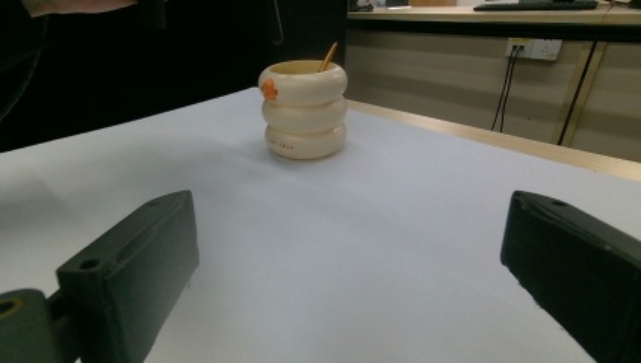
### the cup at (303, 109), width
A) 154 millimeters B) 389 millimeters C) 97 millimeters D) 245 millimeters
C)

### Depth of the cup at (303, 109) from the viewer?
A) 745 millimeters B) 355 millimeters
B)

